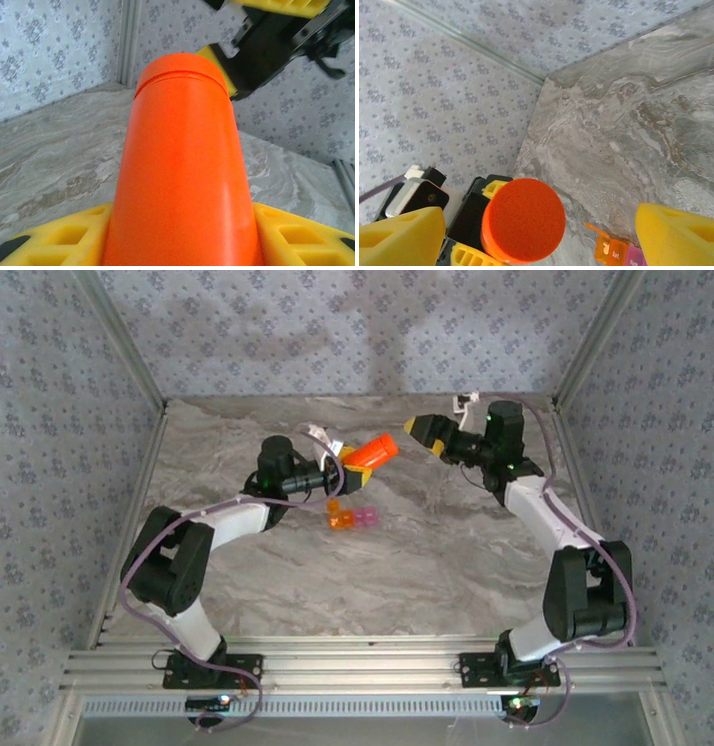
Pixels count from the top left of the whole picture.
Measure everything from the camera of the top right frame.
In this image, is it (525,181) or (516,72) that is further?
(516,72)

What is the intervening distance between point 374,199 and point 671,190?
75.9 centimetres

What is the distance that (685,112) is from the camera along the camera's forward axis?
0.323m

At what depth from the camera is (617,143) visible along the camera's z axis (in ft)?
1.368

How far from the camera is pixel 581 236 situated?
40.8 cm

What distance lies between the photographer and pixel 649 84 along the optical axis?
1.315 feet

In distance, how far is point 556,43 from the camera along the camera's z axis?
0.630 meters

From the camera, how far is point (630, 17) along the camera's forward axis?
448 mm

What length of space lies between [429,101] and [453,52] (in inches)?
7.50

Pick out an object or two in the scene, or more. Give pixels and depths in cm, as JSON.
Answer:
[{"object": "round orange cap", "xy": [523, 219], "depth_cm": 12.9}]

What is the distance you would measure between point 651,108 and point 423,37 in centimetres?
72.3

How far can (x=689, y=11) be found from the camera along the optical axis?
1.259 feet

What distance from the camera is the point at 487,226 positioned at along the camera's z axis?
126mm

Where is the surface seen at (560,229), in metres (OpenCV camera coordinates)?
(0.014, 0.059, 0.131)

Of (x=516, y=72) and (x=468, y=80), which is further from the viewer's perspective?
(x=516, y=72)

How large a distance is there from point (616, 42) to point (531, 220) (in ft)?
1.737

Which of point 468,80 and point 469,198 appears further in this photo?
point 468,80

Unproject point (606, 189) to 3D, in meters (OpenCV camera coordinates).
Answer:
(0.128, 0.103, 0.398)
